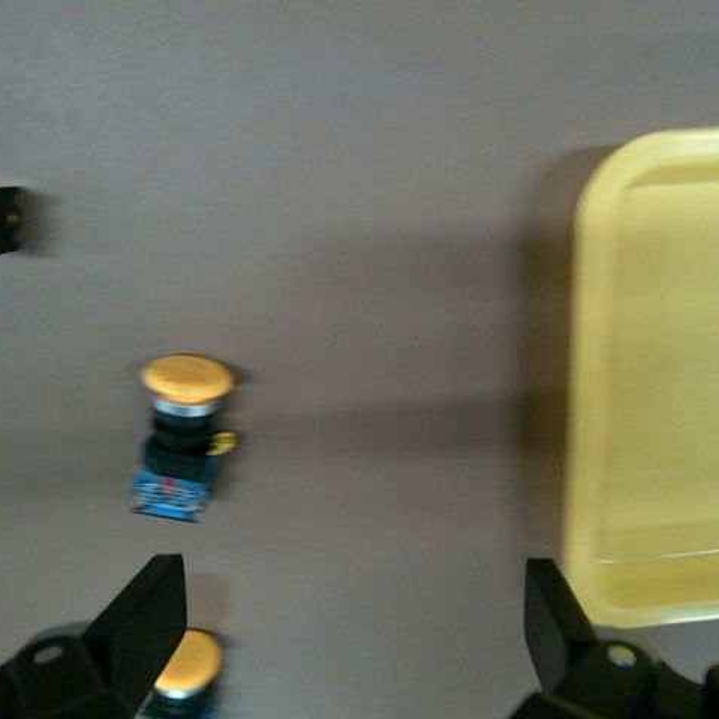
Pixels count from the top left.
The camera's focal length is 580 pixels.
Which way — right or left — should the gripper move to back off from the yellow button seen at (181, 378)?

right

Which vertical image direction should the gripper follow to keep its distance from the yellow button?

down

